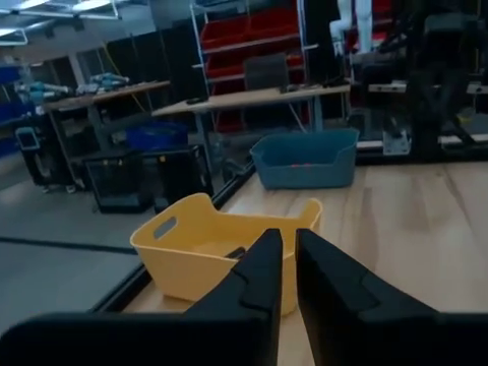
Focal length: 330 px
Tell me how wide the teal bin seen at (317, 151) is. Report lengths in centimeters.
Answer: 18.5 cm
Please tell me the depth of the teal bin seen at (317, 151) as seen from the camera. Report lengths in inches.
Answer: 28.0 in
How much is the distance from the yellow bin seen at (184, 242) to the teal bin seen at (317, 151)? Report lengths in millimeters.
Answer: 379 mm
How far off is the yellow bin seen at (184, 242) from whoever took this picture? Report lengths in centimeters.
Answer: 45.1 cm
